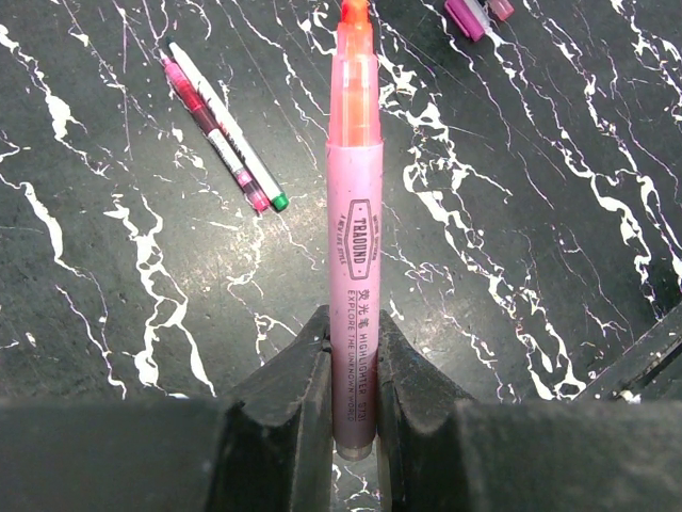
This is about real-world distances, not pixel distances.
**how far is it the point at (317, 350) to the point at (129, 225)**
approximately 22.3 cm

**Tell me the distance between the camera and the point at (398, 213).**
approximately 32.8 cm

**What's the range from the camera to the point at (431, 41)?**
approximately 36.0 cm

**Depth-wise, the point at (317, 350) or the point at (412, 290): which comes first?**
the point at (317, 350)

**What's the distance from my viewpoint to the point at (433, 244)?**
approximately 33.2 cm

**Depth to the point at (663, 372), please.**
approximately 36.5 cm

